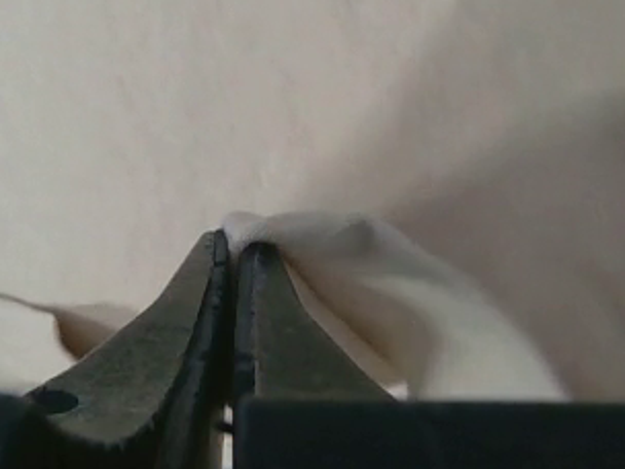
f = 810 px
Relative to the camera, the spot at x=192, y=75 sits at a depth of 286 millimetres.
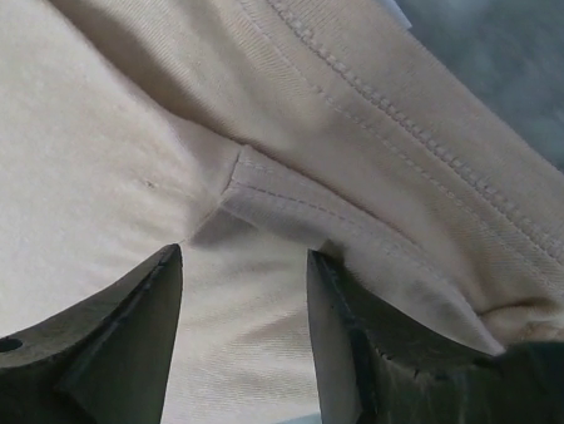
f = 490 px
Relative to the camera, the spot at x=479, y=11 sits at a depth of 107 millimetres.
